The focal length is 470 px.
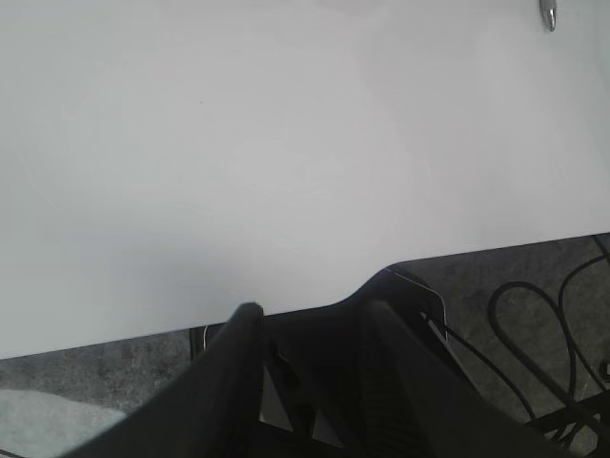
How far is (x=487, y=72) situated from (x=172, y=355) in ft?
3.660

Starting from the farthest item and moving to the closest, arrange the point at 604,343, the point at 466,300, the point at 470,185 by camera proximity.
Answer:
1. the point at 604,343
2. the point at 466,300
3. the point at 470,185

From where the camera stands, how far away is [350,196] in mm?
363

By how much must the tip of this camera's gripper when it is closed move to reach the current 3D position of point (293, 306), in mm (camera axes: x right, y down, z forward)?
(-12, 38, 230)

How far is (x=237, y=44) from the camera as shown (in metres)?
0.340

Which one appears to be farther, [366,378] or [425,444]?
[366,378]

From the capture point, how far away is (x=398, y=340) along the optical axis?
9.7 cm

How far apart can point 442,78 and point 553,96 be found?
0.108m

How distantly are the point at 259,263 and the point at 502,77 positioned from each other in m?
0.258

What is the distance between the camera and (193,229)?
1.082 feet

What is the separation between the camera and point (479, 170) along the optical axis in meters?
0.394

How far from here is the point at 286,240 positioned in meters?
0.348

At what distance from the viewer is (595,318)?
168.1 centimetres

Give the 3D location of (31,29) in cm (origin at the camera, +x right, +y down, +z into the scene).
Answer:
(-17.6, -11.8, 30.4)

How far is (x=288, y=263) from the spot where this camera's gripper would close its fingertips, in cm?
22.9

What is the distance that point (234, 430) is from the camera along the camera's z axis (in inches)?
3.14

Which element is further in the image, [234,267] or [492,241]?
[492,241]

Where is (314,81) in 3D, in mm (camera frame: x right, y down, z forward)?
(6, -100, 355)

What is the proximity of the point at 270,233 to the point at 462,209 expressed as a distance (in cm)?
16.4

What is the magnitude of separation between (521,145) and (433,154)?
0.085m

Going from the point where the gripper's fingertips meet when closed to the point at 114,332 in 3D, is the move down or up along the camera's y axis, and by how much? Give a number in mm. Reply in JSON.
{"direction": "down", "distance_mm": 47}

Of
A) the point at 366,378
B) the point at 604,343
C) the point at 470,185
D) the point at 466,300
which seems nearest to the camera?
the point at 366,378

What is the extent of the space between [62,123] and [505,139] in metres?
0.341

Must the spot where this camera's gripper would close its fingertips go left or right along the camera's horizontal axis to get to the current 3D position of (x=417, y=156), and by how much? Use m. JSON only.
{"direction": "right", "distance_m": 0.088}

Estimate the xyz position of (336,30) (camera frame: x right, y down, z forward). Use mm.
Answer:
(24, -140, 360)

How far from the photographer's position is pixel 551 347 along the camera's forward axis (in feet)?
5.383

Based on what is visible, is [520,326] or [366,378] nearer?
[366,378]
